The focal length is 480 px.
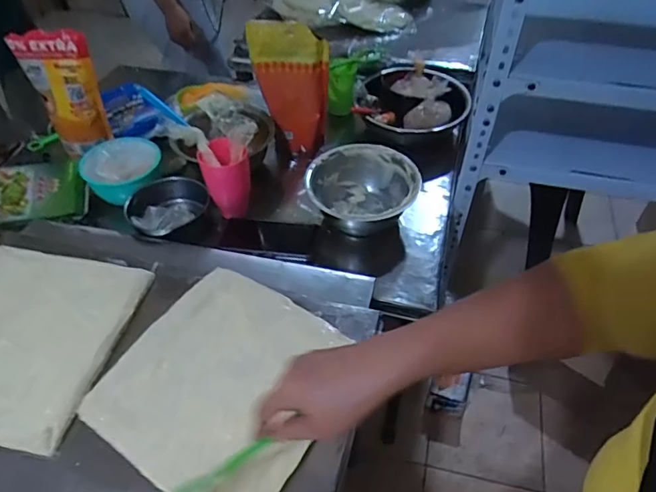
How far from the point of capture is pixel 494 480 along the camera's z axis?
1236 millimetres

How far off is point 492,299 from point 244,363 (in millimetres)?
330

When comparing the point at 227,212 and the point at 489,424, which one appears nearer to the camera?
the point at 227,212

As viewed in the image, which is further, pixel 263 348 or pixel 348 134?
pixel 348 134

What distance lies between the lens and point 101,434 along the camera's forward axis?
550mm

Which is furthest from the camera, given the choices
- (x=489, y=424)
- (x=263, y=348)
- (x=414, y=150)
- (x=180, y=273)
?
(x=489, y=424)

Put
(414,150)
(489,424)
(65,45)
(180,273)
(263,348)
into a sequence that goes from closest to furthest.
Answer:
(263,348), (180,273), (65,45), (414,150), (489,424)

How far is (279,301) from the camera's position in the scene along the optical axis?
64.9cm

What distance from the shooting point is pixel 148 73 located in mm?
1270

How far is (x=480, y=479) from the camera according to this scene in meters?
1.237

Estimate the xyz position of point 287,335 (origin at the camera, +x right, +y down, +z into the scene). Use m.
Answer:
(-0.051, 0.112, 0.611)

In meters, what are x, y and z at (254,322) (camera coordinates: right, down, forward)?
(-0.094, 0.098, 0.625)

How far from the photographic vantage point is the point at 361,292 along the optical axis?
0.719 m

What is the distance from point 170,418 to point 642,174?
2.782 ft

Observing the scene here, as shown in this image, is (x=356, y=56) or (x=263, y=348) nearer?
(x=263, y=348)

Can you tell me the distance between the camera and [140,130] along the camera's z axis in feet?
3.228

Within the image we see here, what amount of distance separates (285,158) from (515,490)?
3.307 ft

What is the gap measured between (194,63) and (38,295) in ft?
3.732

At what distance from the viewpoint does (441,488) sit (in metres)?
1.245

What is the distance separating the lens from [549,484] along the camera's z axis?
1220 millimetres

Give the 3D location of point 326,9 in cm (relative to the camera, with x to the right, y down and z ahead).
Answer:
(-0.3, -58.2, 118.9)

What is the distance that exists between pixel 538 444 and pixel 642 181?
79.9cm

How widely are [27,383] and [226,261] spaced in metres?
0.304
